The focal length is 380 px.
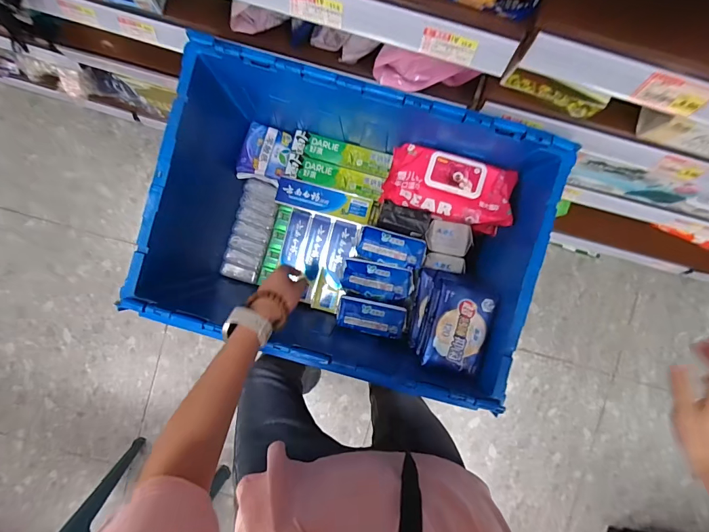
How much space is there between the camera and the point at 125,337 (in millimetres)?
1381

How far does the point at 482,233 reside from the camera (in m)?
0.72

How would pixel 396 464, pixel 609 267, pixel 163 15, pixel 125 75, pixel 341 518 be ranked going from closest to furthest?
pixel 341 518 → pixel 396 464 → pixel 163 15 → pixel 125 75 → pixel 609 267

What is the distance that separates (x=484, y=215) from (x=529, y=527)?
4.452 feet

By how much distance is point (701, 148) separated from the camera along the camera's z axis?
21.37 inches

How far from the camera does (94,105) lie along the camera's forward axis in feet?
3.68

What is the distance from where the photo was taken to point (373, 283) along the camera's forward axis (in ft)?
2.33

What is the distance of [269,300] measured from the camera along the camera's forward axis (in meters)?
0.50

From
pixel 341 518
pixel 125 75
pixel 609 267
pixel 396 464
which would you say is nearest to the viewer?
pixel 341 518

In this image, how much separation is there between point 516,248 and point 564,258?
79.5 centimetres

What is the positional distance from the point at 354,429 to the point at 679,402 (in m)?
1.11

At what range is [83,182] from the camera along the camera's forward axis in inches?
51.04

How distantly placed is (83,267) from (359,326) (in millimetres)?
1175

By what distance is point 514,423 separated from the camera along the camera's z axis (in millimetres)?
1395

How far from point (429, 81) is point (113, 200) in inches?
48.65

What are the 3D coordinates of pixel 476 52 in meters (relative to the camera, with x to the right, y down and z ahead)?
(0.141, -0.248, 0.445)

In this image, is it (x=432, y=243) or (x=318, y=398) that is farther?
(x=318, y=398)

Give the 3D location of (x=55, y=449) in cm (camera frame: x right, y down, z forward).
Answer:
(-112.7, 69.1, 144.3)

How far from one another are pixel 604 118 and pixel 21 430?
202.8 cm

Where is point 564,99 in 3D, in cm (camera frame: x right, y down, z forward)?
(29.3, -23.3, 53.5)

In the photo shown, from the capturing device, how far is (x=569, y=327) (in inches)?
54.25

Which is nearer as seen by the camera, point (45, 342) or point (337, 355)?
point (337, 355)
